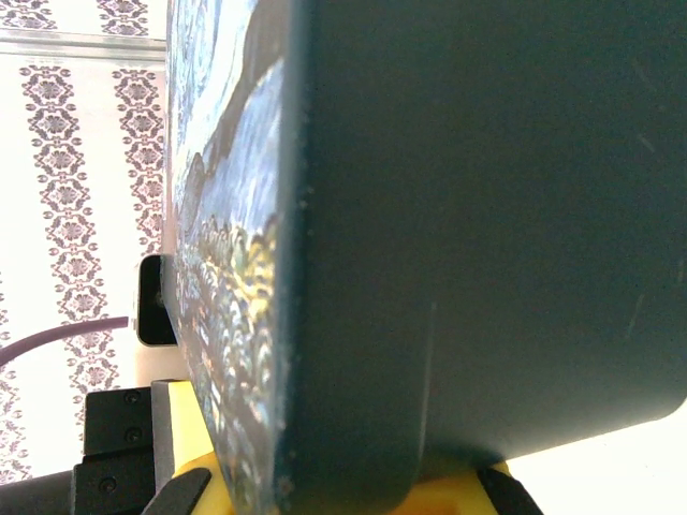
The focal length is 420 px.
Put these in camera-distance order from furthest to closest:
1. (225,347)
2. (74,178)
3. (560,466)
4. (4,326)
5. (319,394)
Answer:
(74,178), (4,326), (560,466), (225,347), (319,394)

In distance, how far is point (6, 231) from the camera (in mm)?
647

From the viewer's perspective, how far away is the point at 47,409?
643 mm

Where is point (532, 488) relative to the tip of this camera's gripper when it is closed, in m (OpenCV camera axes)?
(0.060, 0.037, 0.040)

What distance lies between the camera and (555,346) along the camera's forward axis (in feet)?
0.177

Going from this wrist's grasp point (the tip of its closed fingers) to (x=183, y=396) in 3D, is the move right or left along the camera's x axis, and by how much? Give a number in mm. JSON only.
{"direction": "left", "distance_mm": 49}

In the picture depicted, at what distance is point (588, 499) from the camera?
116 millimetres

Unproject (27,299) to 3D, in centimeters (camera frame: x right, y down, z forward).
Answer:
(-49.1, 5.9, 64.8)

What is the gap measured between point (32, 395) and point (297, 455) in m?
0.776

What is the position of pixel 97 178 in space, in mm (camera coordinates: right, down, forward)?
(-417, -141, 707)

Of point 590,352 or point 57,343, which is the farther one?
point 57,343

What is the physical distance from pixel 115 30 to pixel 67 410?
0.622m

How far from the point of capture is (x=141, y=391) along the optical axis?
6.70 inches

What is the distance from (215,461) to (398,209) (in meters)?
0.052

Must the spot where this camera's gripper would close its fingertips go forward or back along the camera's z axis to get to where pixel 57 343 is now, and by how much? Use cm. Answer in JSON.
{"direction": "forward", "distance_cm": 56.4}

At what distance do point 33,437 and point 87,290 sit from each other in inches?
9.09

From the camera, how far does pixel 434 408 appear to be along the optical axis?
50mm

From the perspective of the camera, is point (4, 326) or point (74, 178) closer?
point (4, 326)

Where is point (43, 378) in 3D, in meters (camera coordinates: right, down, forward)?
(-0.464, 0.179, 0.645)

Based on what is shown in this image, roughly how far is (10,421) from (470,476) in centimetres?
78.9

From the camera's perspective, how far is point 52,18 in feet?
2.127

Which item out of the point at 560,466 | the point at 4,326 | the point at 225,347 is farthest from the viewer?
the point at 4,326

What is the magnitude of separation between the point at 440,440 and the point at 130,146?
81.6 centimetres

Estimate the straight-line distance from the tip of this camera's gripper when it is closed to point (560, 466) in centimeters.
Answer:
7.3

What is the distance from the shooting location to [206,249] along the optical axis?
0.248 ft

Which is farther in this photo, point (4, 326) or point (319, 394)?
point (4, 326)

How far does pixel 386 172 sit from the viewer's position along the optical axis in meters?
0.042
